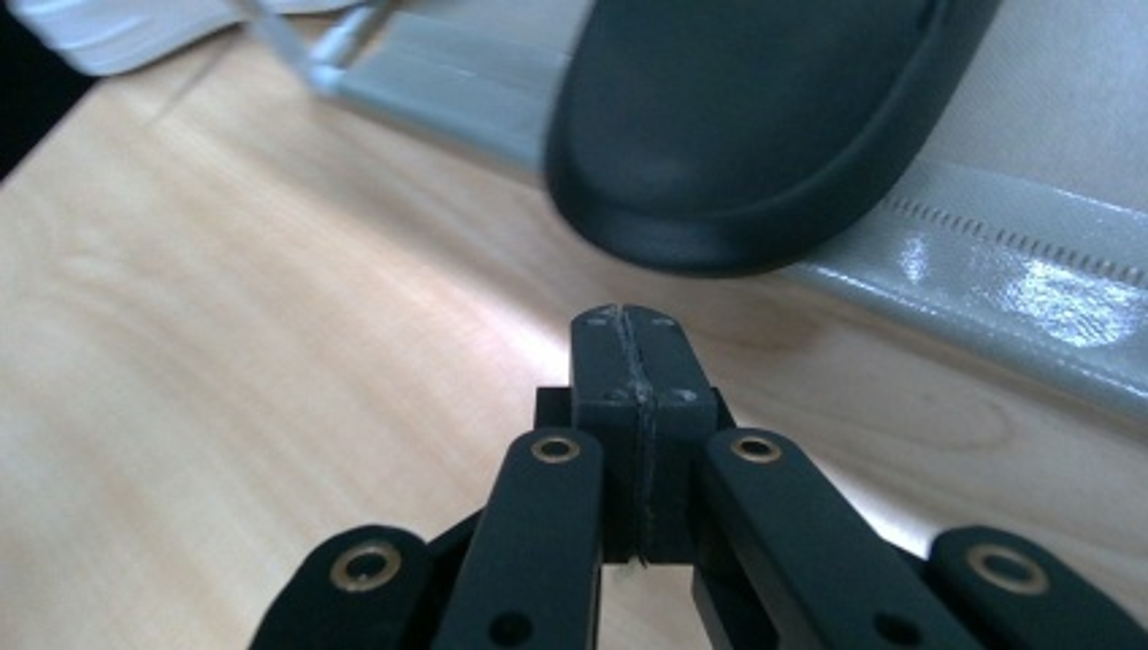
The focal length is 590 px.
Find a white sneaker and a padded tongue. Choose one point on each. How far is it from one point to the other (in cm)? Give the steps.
White sneaker: at (109, 33), depth ≈ 28.4 cm
Padded tongue: at (748, 112), depth ≈ 12.9 cm
Gap across the image ≈ 28.0 cm
Depth gap = 28.4 − 12.9 = 15.5 cm
Distance = √(gap across the image² + depth gap²) = √(28.0² + 15.5²) = 32.0 cm
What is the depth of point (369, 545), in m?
0.060
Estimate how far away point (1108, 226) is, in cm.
12.6
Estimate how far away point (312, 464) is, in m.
0.170
